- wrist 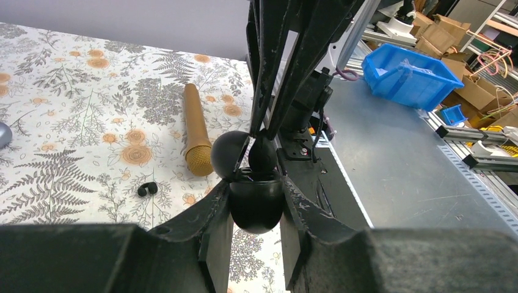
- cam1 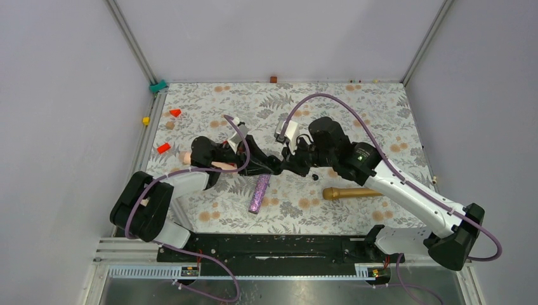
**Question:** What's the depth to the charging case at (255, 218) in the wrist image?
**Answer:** 106 mm

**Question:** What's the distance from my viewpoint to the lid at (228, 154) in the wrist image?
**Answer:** 109 mm

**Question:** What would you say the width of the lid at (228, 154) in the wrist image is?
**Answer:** 12 mm

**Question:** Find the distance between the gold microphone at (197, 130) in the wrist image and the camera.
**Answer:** 438 mm

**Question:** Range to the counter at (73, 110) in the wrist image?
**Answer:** 446 mm

